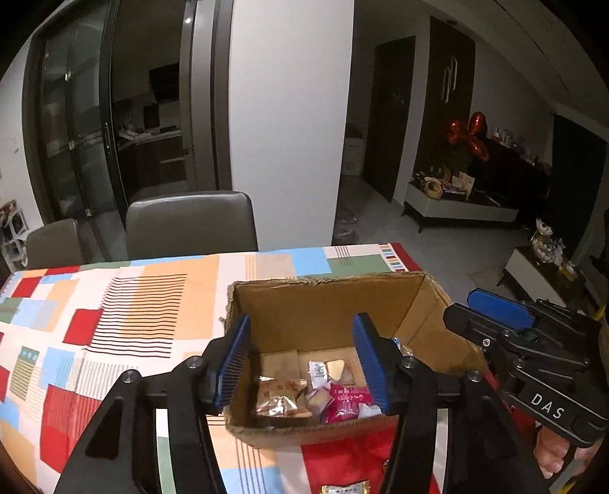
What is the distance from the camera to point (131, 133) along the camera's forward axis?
229.9 cm

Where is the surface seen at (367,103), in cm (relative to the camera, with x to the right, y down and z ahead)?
(94.0, -223.6, 273.5)

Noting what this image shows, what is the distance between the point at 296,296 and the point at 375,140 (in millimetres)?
3163

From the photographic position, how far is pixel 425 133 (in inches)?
72.18

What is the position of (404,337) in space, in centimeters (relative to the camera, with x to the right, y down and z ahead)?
(15.1, 11.6, 30.6)

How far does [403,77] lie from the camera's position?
182.9 cm

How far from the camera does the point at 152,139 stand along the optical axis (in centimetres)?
235.9

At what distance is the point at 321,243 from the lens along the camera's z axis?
151.8cm

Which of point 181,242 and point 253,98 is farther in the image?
point 253,98

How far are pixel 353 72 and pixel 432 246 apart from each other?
276.4cm

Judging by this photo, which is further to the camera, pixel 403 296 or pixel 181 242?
pixel 181 242

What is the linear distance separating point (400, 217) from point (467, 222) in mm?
970

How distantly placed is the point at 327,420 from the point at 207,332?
0.23 m

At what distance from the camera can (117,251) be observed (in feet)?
4.63

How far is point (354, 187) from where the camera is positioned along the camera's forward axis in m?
2.93

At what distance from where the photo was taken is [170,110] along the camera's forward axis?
2518 millimetres

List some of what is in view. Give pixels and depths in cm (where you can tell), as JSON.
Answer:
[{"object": "open cardboard box", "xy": [327, 303], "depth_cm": 25.9}, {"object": "small gold-wrapped snack", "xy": [344, 491]}, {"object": "pink packet", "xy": [344, 403], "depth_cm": 24.2}]

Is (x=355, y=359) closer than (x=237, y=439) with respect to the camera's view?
No
